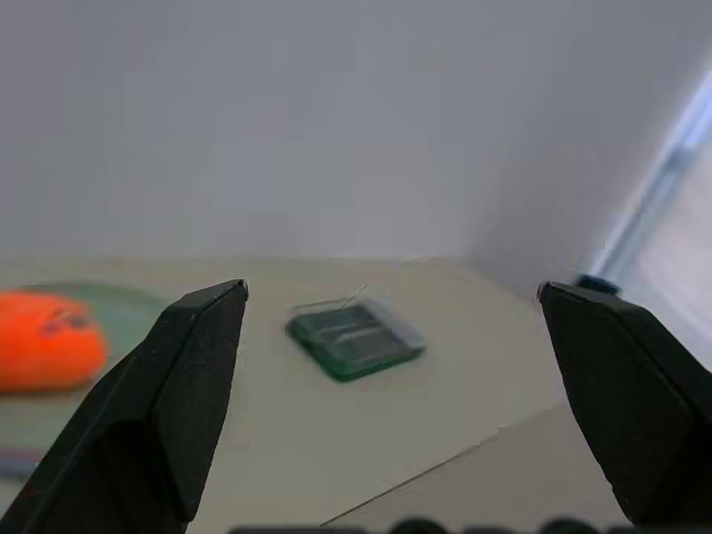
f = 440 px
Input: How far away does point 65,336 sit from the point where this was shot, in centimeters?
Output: about 30.6 centimeters
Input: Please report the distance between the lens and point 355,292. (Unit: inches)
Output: about 27.3 inches
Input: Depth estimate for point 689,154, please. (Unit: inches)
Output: about 38.5 inches
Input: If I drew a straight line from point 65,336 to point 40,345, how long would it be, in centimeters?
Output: about 1.5 centimeters
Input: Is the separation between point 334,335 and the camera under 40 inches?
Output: yes
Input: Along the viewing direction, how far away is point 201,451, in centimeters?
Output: about 7.5 centimeters
